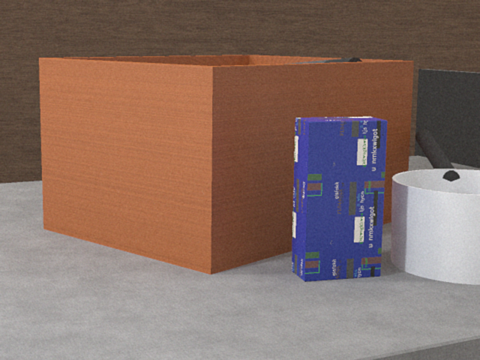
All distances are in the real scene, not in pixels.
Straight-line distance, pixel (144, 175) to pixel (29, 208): 13.2 inches.
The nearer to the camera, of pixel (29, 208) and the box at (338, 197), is the box at (338, 197).
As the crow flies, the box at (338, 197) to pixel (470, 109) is 34.7 inches.
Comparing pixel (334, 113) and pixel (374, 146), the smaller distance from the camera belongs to pixel (374, 146).
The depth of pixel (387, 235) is 42.8 inches.
